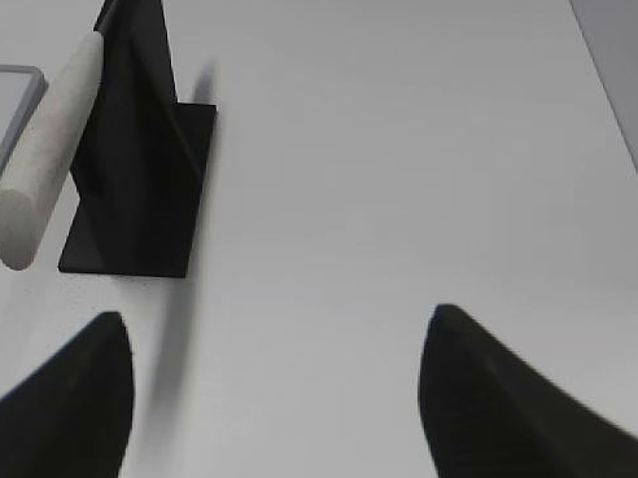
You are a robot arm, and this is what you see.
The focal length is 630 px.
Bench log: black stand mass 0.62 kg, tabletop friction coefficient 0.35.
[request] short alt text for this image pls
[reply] Black stand and pale rod-shaped object on a table
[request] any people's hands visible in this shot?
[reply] No, there are no human hands in view.
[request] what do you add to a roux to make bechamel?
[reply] Milk
[request] Give me the range from the camera to the surface at (134, 236).
[reply] Around 36.9 centimeters.
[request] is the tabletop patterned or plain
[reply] Plain, no pattern
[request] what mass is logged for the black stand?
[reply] The black stand's logged mass is 0.62 kg.
